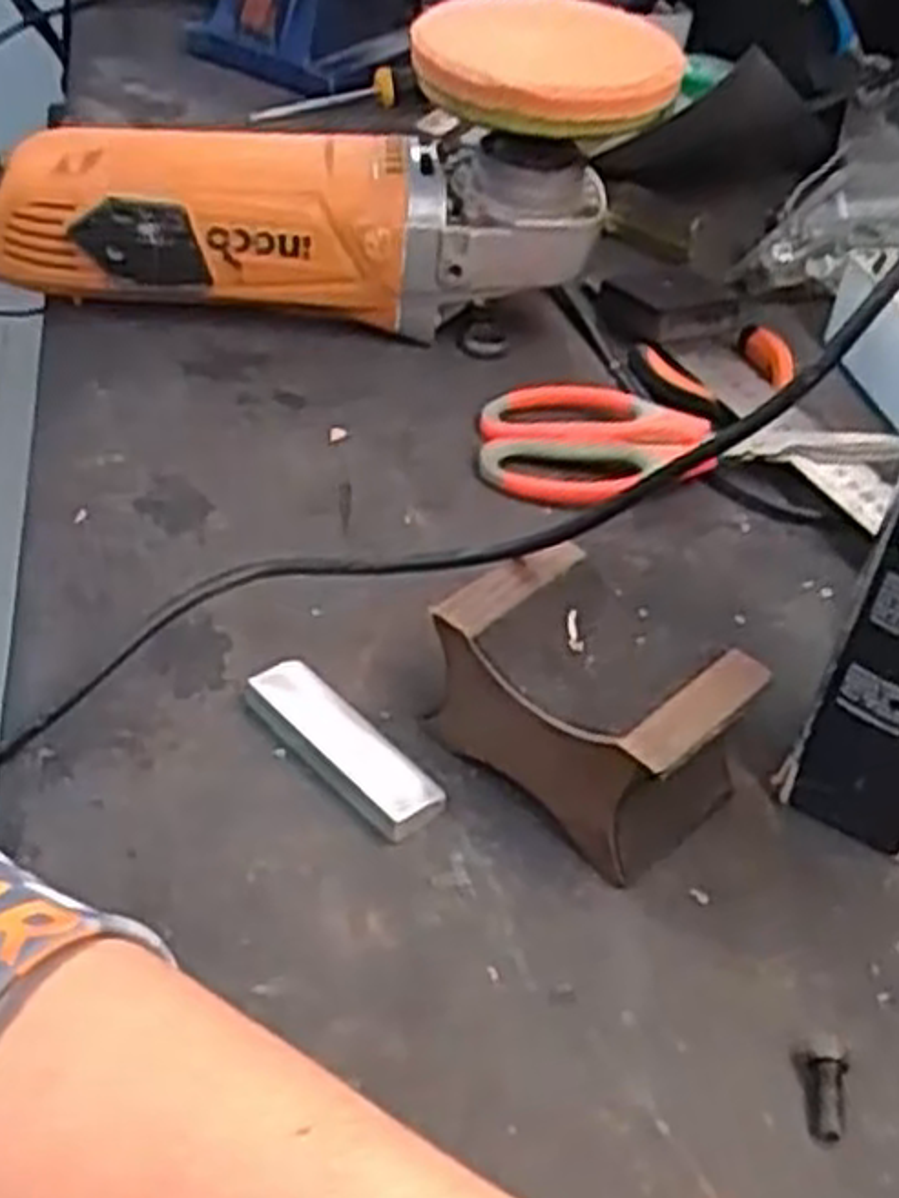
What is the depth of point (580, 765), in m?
0.41
